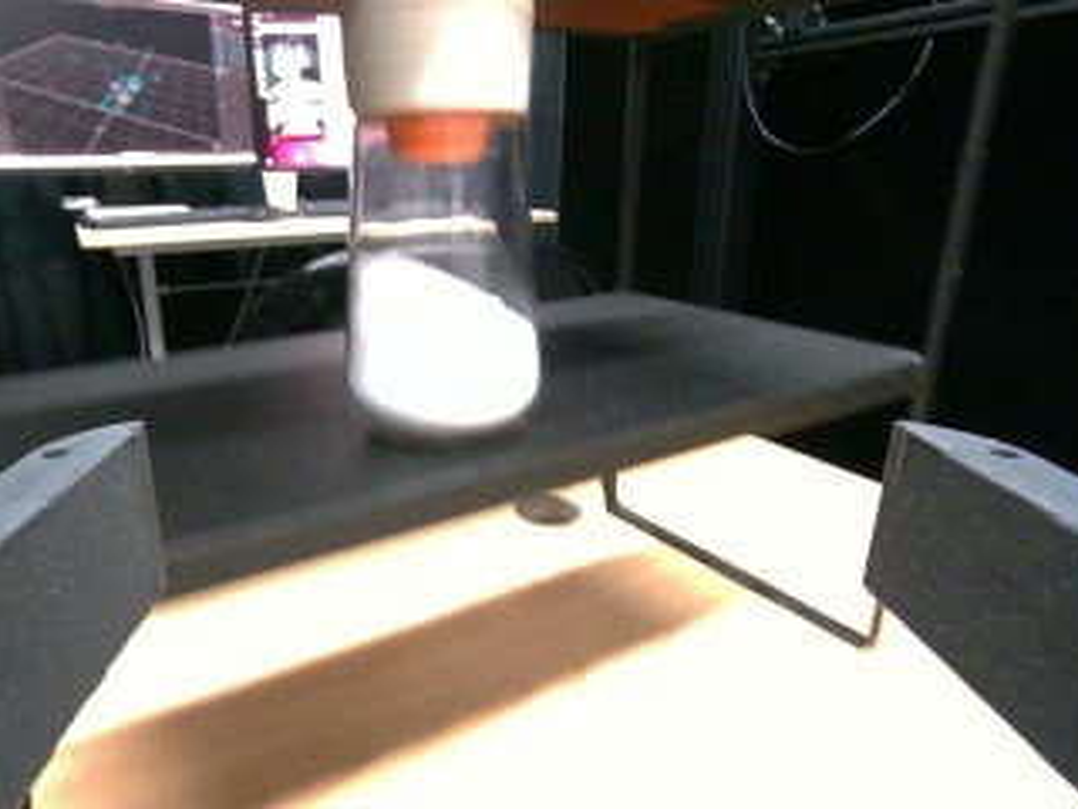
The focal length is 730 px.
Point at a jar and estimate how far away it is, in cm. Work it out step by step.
Position in the image: (439, 254)
Endpoints: (350, 222), (525, 221)
Size in pixels = √((525 - 350)² + (222 - 221)²) = 175 px
True size ≈ 5.5 cm
Depth = focal length × true size / size in pixels = 730 × 5.5 / 175 = 22.9 cm
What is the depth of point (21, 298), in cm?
180.2
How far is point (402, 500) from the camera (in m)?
0.185
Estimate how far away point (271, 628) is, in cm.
43.0
